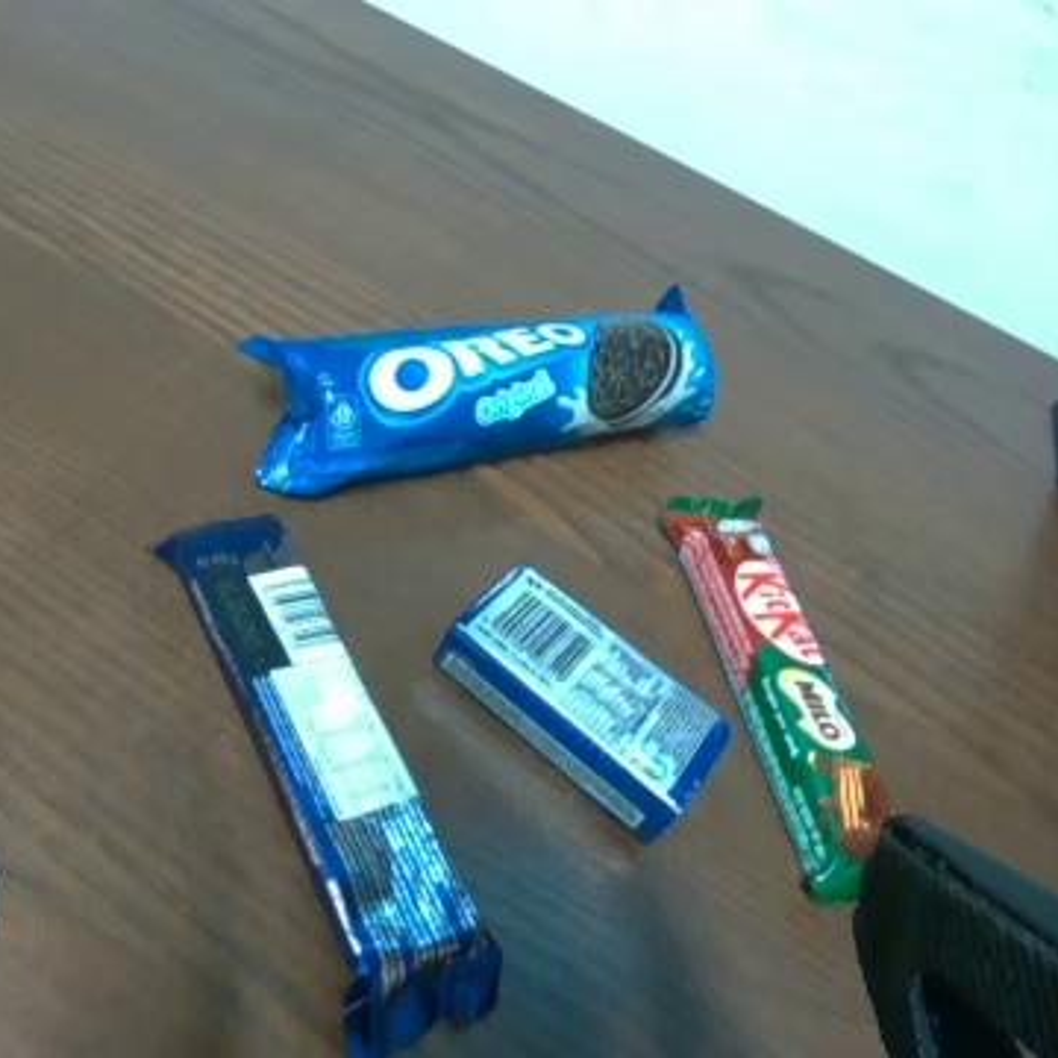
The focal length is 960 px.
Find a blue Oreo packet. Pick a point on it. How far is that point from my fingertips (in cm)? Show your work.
Where the fingertips would meet: pixel (408, 869), depth ≈ 9.5 cm
Blue Oreo packet: pixel (430, 398), depth ≈ 29.9 cm
Forward = object depth - fingertip depth = 29.9 - 9.5 = 20.4 cm
Right of the fingertips ≈ 0.5 cm
Down from the fingertips ≈ -7.5 cm
Distance = √(forward² + right² + down²) = √(20.4² + 0.5² + (-7.5)²) = 21.7 cm
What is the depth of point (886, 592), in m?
0.360
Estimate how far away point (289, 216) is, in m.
0.408
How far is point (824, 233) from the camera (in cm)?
58.1
